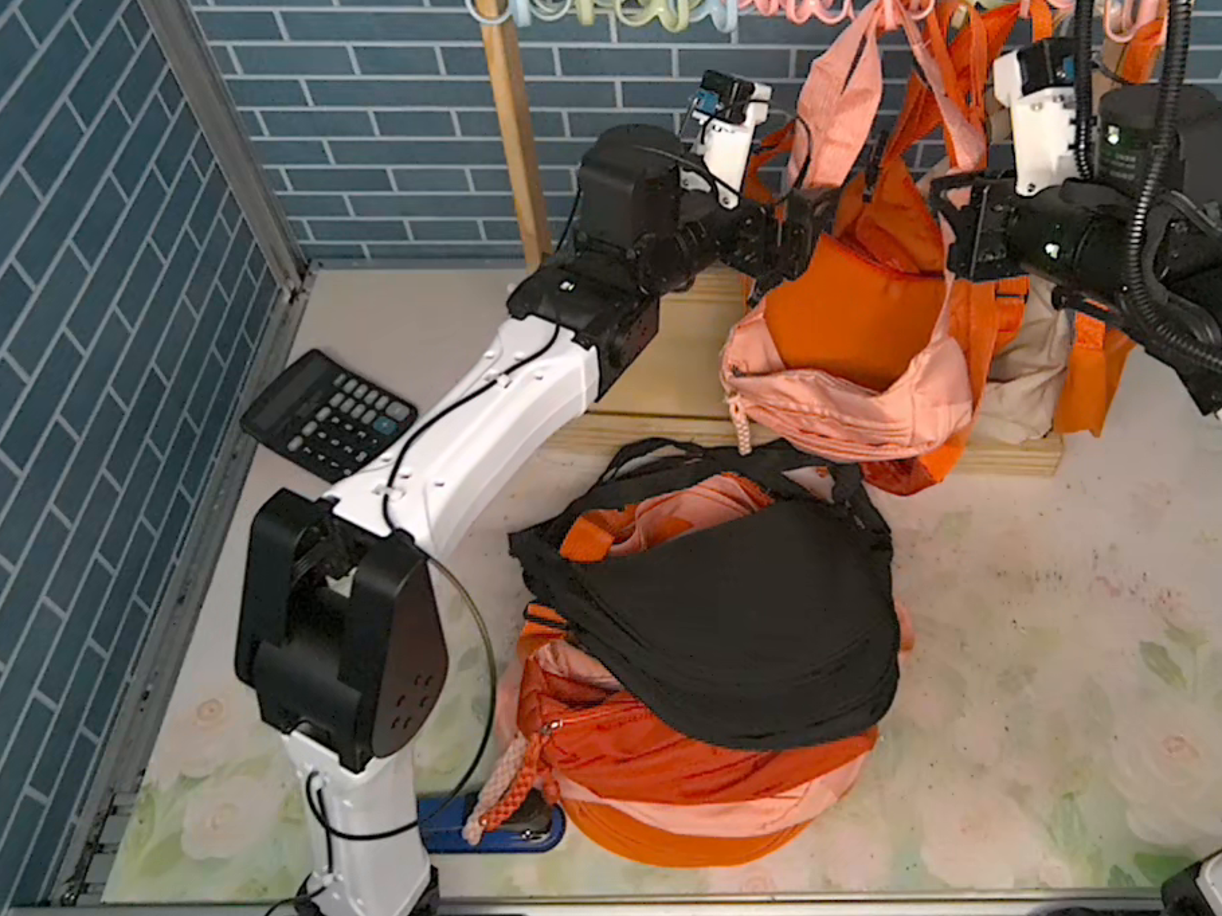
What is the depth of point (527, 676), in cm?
75.4
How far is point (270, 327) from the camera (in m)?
1.230
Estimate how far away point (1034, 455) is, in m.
1.009
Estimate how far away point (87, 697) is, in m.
0.884
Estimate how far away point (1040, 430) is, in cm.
96.8
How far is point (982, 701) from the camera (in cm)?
89.1
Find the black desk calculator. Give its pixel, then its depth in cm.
(317, 415), 105.7 cm
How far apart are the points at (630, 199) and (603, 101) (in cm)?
49.9
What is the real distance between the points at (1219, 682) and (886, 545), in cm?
32.5
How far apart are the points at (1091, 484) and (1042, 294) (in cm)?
23.6
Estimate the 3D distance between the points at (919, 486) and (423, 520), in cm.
52.2
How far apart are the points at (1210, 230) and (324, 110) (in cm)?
92.8
